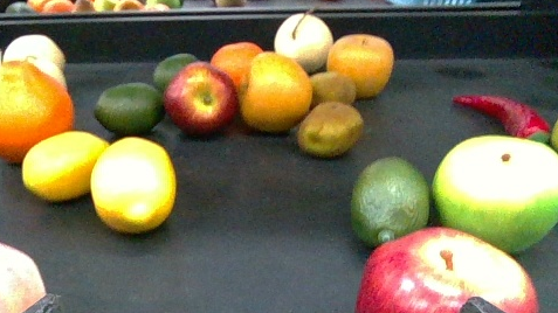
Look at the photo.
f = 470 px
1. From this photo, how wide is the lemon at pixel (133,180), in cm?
6.8 cm
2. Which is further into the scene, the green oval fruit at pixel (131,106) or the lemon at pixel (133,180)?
the green oval fruit
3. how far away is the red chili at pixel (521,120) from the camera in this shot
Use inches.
19.8 in
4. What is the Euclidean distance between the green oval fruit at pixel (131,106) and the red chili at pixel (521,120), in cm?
42.6 cm
